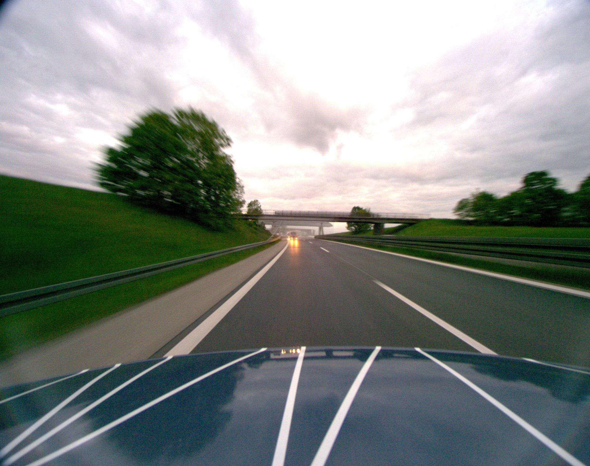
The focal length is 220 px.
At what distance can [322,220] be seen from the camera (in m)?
57.4

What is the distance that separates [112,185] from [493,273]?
27720mm

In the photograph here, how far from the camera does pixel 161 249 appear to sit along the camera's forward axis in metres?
13.5

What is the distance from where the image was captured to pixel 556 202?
47049 millimetres

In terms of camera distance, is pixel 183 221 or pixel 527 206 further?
pixel 527 206

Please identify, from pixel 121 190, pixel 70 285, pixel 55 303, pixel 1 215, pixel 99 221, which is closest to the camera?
pixel 55 303

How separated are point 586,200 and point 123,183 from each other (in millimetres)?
85823

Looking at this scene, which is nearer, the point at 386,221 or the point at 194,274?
the point at 194,274

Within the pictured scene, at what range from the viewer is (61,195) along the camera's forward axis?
1443 centimetres

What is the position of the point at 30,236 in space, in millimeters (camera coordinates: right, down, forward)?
(-9548, 119, 8460)

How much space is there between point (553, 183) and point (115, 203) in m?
77.0

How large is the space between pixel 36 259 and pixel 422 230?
5284 cm

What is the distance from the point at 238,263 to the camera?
13123 millimetres

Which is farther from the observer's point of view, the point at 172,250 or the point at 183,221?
the point at 183,221

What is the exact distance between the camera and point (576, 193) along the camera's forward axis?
49.5 m

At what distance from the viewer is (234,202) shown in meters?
31.2

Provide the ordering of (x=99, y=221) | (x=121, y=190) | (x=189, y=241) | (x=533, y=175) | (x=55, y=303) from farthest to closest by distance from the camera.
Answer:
(x=533, y=175) → (x=121, y=190) → (x=189, y=241) → (x=99, y=221) → (x=55, y=303)

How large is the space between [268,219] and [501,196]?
5489 cm

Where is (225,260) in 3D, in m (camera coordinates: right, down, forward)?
(-4.10, 1.63, 13.35)

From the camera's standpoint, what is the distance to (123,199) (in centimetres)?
2029

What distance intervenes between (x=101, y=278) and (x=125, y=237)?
529 centimetres

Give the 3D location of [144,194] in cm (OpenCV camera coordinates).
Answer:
(-1341, -340, 2054)

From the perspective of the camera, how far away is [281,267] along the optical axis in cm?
1137
